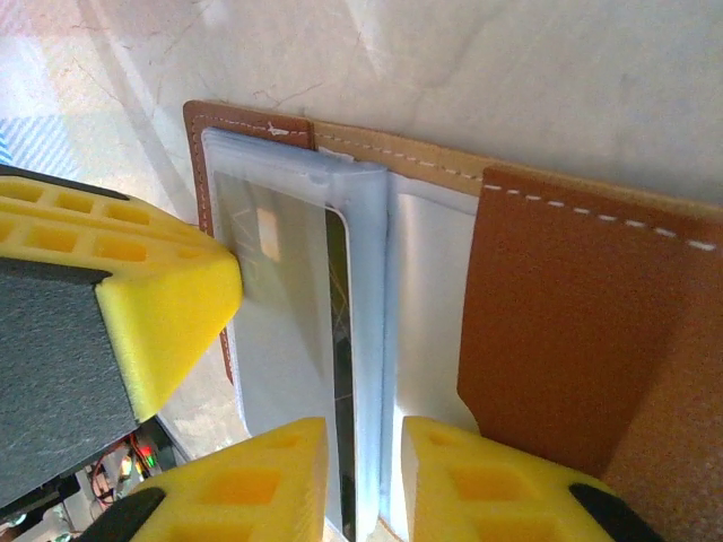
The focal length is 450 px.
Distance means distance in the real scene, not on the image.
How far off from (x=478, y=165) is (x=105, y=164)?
216 millimetres

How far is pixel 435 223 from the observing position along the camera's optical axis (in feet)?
0.257

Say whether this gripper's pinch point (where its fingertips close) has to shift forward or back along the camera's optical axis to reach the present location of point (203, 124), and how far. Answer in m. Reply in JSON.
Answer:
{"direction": "forward", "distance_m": 0.033}

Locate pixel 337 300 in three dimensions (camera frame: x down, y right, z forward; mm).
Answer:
(6, -4, 87)

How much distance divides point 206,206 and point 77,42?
0.127 m

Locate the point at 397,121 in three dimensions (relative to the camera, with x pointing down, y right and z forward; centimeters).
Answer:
(-2.7, 0.7, 7.8)

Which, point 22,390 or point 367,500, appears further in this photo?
point 367,500

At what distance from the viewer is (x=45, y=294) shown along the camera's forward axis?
76 mm

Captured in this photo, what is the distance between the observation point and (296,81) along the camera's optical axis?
0.310 feet

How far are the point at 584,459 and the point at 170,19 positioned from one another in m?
0.147

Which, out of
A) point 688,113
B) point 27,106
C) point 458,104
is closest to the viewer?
point 688,113

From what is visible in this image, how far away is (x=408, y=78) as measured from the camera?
73mm

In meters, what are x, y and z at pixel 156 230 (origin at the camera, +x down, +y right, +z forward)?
(-0.010, -0.049, 0.109)

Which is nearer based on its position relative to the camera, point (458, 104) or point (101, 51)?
point (458, 104)

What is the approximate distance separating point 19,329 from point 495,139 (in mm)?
85

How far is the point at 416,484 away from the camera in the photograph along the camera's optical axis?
0.233ft

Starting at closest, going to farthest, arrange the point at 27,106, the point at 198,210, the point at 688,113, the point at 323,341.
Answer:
the point at 688,113 → the point at 323,341 → the point at 198,210 → the point at 27,106

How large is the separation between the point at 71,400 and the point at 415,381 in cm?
6.9

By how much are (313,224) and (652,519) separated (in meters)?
0.071

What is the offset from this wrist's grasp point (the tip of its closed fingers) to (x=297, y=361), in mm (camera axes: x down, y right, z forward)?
(-14, -15, 13)

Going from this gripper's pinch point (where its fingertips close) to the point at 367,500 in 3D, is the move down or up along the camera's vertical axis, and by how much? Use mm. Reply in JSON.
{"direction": "down", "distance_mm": 22}

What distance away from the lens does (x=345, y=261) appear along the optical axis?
82mm

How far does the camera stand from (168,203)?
0.174 metres

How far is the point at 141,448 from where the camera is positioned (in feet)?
1.157

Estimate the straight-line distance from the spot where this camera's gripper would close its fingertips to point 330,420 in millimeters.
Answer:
12

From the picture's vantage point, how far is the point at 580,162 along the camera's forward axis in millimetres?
58
